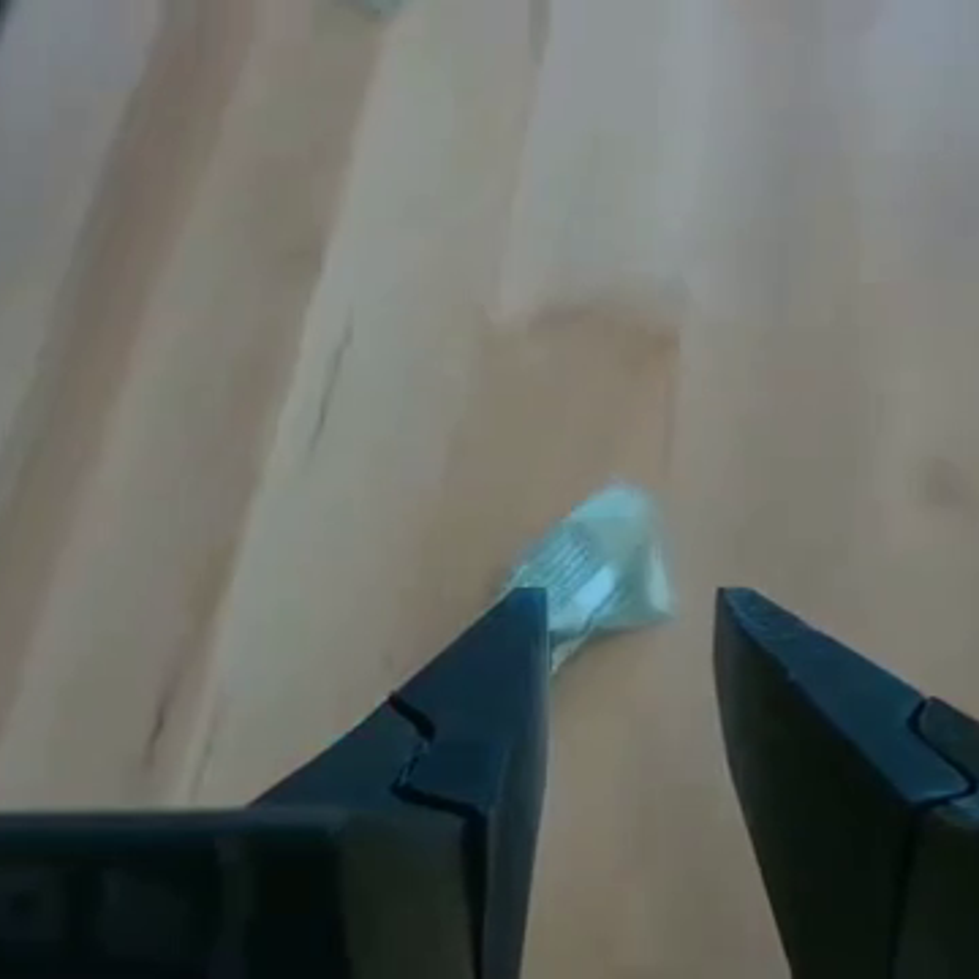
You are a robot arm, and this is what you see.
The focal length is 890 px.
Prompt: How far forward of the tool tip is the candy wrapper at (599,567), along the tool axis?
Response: Approx. 2.1in.

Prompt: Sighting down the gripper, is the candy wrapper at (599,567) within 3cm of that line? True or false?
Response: true

